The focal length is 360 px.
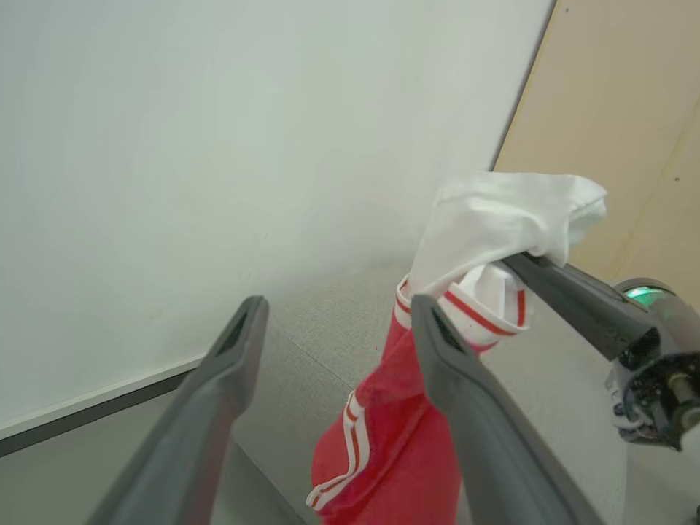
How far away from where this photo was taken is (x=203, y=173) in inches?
25.05

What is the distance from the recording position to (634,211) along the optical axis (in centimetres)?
131.5

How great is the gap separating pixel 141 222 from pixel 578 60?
1547 millimetres

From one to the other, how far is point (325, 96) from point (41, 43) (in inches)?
19.67

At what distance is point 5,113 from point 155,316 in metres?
0.397

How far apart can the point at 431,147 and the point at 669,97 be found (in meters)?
0.804

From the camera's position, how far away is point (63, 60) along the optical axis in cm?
42.7

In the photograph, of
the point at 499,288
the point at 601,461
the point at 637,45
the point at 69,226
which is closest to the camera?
the point at 499,288

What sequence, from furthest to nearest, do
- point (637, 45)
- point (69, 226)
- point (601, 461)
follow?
point (637, 45) > point (69, 226) > point (601, 461)

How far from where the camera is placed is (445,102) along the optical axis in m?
1.141

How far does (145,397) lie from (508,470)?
841 mm

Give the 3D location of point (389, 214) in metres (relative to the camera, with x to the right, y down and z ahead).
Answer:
(0.129, -0.156, 1.172)

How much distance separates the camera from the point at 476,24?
109.3cm

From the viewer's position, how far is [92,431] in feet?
2.081

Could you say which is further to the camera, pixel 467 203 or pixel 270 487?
pixel 270 487

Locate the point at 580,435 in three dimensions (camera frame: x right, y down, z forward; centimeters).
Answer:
(29.4, 22.2, 44.9)

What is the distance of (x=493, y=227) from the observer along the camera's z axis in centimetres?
18.9

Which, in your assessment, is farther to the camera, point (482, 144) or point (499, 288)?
point (482, 144)

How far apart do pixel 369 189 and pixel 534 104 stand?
892 millimetres

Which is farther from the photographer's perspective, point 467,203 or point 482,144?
point 482,144

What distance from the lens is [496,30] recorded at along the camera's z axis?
47.34 inches

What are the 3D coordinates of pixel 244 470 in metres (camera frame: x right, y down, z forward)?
(-0.200, 0.398, 0.644)

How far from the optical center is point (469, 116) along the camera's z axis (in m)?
1.307
